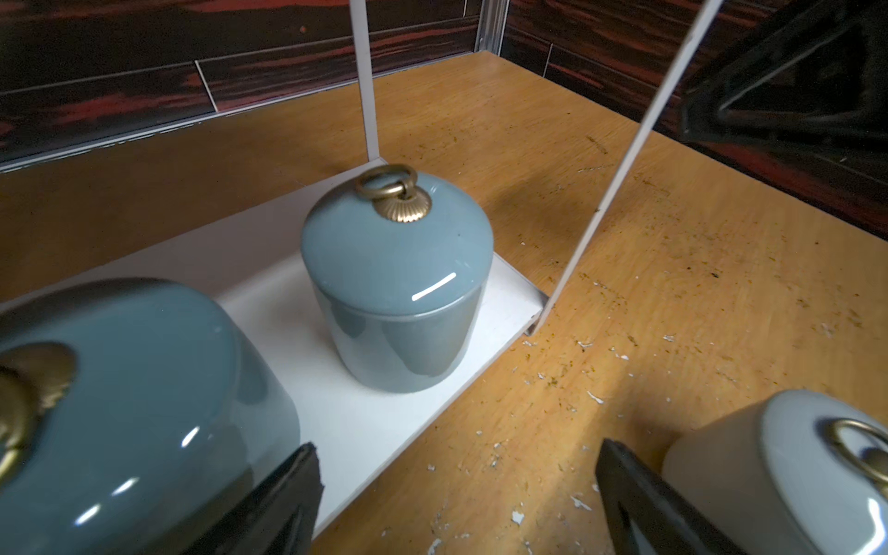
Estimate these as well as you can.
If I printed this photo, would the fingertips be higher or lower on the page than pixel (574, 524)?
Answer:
Higher.
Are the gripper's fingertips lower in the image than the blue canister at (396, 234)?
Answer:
Yes.
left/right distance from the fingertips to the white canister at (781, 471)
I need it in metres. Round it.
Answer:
Right 0.13 m.
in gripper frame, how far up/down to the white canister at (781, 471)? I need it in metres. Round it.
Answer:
Down 0.03 m.
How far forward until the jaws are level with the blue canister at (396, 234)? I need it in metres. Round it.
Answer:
0.04 m.
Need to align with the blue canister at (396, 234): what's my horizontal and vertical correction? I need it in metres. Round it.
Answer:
Left 0.02 m, then up 0.05 m.
